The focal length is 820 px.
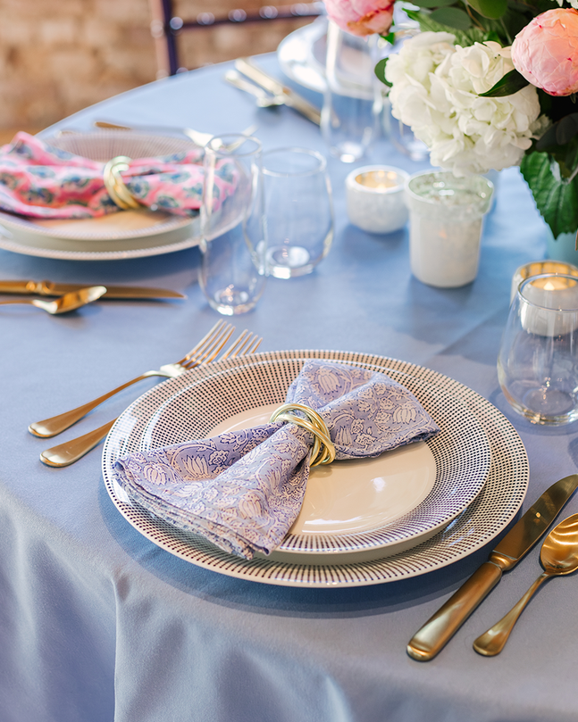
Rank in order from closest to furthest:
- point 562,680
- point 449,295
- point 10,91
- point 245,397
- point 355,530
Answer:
1. point 562,680
2. point 355,530
3. point 245,397
4. point 449,295
5. point 10,91

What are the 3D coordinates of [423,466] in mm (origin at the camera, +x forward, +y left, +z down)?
(732, -120, 94)

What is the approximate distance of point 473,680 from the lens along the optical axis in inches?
21.5

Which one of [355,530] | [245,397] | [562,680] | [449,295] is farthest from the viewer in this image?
[449,295]

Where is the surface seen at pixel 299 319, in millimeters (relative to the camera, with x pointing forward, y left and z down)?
(1014, -13, -52)

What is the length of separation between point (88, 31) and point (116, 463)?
3.62 metres

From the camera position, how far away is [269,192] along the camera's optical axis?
3.47 ft

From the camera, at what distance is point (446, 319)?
1.01 metres

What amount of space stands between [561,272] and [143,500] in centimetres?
60

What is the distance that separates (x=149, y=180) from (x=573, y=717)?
900 millimetres

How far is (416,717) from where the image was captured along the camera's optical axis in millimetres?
551

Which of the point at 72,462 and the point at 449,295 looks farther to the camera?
the point at 449,295

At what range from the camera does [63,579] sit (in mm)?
706

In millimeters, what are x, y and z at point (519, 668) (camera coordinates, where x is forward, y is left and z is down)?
(554, -157, 210)

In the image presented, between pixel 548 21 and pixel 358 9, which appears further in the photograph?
pixel 358 9

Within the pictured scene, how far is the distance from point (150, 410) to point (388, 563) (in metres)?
0.30

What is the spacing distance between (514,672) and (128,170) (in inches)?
35.3

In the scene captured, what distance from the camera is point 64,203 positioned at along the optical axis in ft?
3.97

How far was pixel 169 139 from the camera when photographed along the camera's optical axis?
1358 millimetres

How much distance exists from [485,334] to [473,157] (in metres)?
0.21

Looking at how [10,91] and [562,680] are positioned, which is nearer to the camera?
[562,680]

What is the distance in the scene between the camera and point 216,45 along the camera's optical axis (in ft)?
12.5

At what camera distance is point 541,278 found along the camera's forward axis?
845 millimetres
